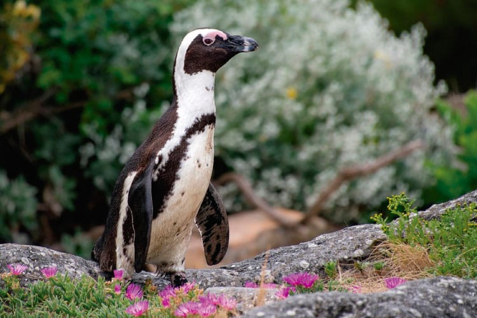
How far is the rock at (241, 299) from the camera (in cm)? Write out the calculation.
Edge pixels: (205, 293), (278, 293)
Actual size ≈ 30.2 cm
Size in pixels = 278 − 205 = 73 px
Focal length ≈ 1480 px
Distance from the camera = focal length × actual size / size in pixels = 1480 × 30.2 / 73 = 612.3 cm
